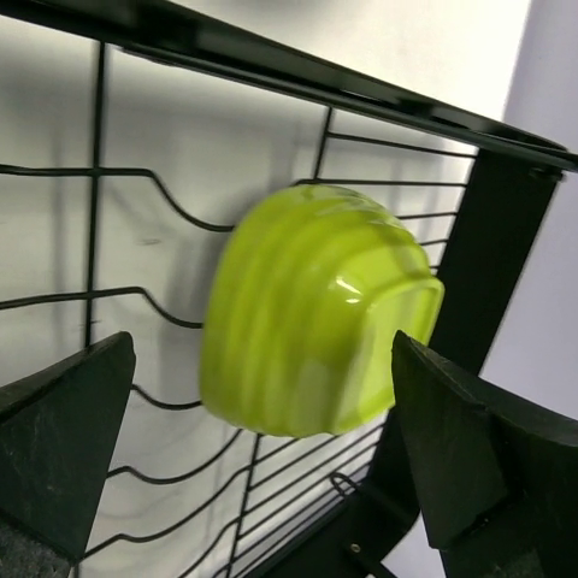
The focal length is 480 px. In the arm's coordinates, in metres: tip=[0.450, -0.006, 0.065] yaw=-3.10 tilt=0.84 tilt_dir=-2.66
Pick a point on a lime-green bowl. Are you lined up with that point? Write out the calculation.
Lime-green bowl: at (322, 273)
Spot straight below the gripper: (217, 317)
Gap right in the picture ≈ 0.025 m
Gap up in the picture ≈ 0.017 m
Picture right, in the arm's axes = (cos(yaw), sin(yaw)) = (cos(-3.10), sin(-3.10)) = (-0.999, -0.042)
Picture up, in the arm's axes = (-sin(yaw), cos(yaw)) = (0.042, -0.999)
Move = gap right × picture right + gap up × picture up = 0.025 × (-0.999, -0.042) + 0.017 × (0.042, -0.999) = (-0.024, -0.018) m
Goal = tip + move = (0.450, -0.006) + (-0.024, -0.018) = (0.426, -0.024) m
Length of the move = √((-0.024)² + (-0.018)²) = 0.030 m
Lined up (within 0.02 m)? 0.030 ≥ 0.02, so no
